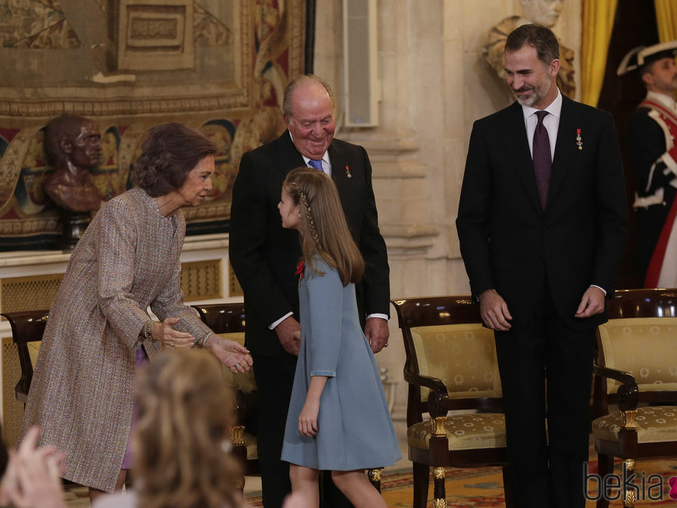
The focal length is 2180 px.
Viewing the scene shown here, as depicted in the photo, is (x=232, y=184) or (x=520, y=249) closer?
(x=520, y=249)

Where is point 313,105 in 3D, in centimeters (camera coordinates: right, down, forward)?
(-9, -52, 757)

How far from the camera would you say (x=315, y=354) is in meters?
7.07

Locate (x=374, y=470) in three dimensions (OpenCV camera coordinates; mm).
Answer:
(137, 829, 8360)

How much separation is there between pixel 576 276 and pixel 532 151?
0.51 meters

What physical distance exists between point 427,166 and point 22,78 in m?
3.05

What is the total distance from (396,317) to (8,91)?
10.3 feet

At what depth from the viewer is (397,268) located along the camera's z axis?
43.9 feet

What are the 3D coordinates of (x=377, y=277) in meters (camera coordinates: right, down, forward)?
(0.14, 0.09, 8.05)

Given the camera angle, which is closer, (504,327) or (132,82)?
(504,327)

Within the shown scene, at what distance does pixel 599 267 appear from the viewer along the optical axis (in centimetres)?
816

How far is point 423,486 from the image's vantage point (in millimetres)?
8862

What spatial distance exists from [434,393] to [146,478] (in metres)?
4.67

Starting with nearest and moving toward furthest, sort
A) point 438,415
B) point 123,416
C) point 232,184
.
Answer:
1. point 123,416
2. point 438,415
3. point 232,184

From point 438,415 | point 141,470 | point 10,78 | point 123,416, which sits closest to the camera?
point 141,470

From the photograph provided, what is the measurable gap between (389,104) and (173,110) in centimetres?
148

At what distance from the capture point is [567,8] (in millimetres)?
14439

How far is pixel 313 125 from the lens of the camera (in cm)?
763

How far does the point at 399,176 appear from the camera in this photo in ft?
43.3

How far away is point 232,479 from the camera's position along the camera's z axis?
3982 millimetres

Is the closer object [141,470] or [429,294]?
[141,470]

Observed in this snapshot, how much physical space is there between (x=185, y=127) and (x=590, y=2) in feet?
25.6

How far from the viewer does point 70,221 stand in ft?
38.0
